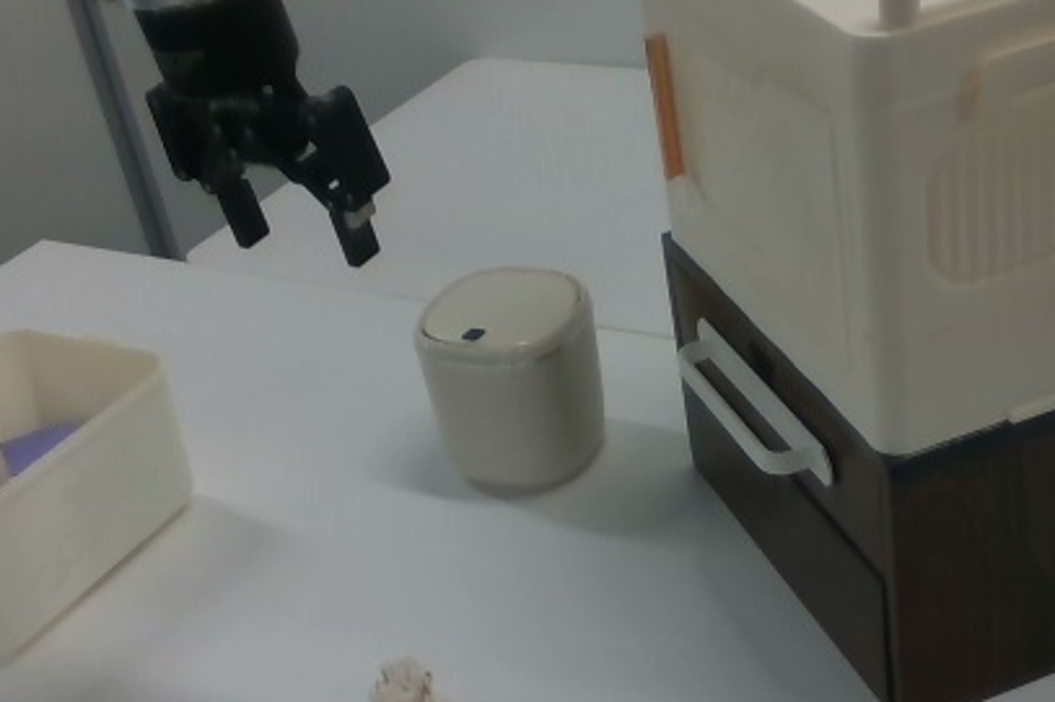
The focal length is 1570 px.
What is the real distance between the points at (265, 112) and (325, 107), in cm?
4.3
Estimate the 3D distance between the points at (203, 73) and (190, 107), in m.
0.068
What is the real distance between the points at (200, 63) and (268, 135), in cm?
5.6
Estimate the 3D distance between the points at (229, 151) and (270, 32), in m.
0.089
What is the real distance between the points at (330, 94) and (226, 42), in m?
0.059
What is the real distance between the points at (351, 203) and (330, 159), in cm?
3.2
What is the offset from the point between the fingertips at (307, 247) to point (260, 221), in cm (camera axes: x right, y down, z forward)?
-3.3, -1.8, 2.3
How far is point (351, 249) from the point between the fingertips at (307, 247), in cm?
5.2
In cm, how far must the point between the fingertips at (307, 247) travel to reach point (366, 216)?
6.2
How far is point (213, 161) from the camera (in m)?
0.899
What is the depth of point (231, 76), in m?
0.829
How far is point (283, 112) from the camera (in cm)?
84.9
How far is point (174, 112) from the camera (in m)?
0.906
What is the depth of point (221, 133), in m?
0.874
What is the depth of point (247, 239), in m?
0.949
